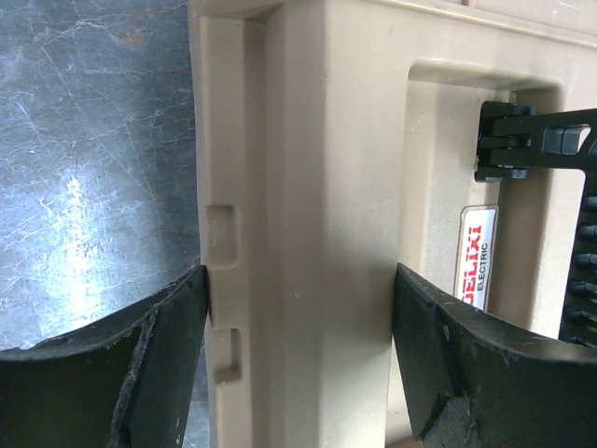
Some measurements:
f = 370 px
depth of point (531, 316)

0.181 metres

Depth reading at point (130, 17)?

0.267 metres

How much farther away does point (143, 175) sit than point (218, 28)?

0.168 metres

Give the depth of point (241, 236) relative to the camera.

0.138 metres

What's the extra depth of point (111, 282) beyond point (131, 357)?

0.213 metres

